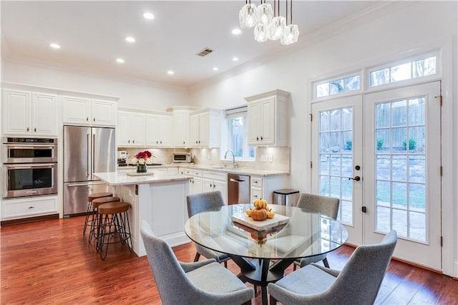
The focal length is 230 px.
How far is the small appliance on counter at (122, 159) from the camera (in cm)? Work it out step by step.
Endpoints: (122, 150), (122, 166)
True size ≈ 38.5 cm
Size in pixels = 166 − 150 = 16 px
Depth = focal length × true size ÷ size in pixels = 230 × 38.5 ÷ 16 = 553.4 cm
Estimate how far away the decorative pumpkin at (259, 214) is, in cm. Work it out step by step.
Endpoints: (250, 215), (267, 215)
True size ≈ 13.1 cm
Size in pixels = 267 − 250 = 17 px
Depth = focal length × true size ÷ size in pixels = 230 × 13.1 ÷ 17 = 177.2 cm
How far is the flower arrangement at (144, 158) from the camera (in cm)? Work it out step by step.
Endpoints: (134, 157), (152, 157)
True size ≈ 27.5 cm
Size in pixels = 152 − 134 = 18 px
Depth = focal length × true size ÷ size in pixels = 230 × 27.5 ÷ 18 = 351.4 cm
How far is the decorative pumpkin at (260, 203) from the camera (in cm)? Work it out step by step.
Endpoints: (252, 203), (267, 203)
True size ≈ 11.6 cm
Size in pixels = 267 − 252 = 15 px
Depth = focal length × true size ÷ size in pixels = 230 × 11.6 ÷ 15 = 177.9 cm
